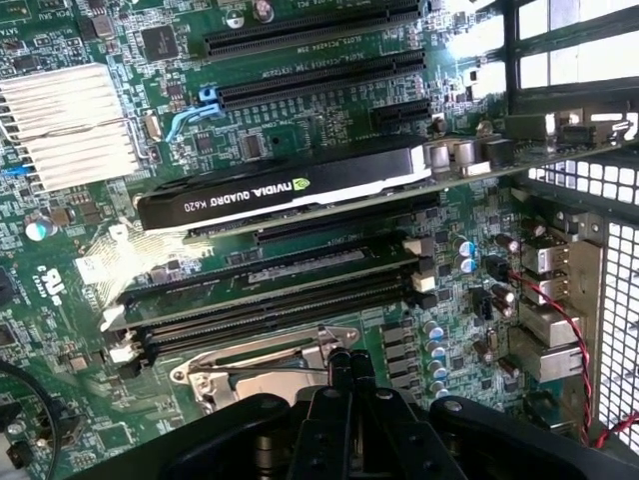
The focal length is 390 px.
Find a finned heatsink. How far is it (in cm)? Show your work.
Position in the image: (63, 119)
Edge pixels: (54, 71), (77, 185)
Size in pixels = √((77 − 54)² + (185 − 71)²) = 116 px
Actual size ≈ 4.4 cm
Distance = focal length × actual size ÷ size in pixels = 390 × 4.4 ÷ 116 = 14.8 cm
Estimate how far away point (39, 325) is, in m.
0.19
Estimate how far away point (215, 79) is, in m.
0.17
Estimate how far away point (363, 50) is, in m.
0.17
